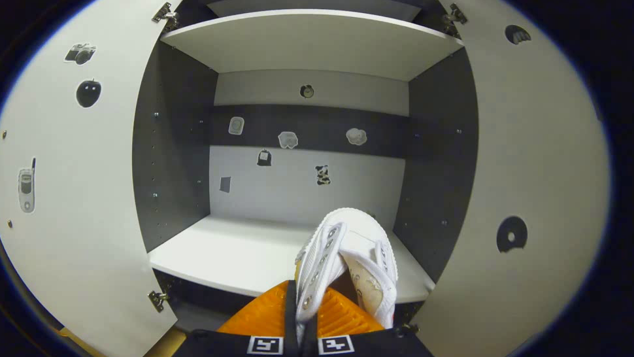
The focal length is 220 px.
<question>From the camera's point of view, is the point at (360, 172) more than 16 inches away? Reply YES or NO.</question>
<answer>YES</answer>
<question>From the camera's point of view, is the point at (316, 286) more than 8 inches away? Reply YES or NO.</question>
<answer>NO</answer>
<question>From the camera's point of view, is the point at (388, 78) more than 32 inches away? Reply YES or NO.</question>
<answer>NO</answer>
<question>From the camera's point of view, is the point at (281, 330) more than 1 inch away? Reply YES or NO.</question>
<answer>YES</answer>
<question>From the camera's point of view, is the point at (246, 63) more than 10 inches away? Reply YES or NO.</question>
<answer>YES</answer>
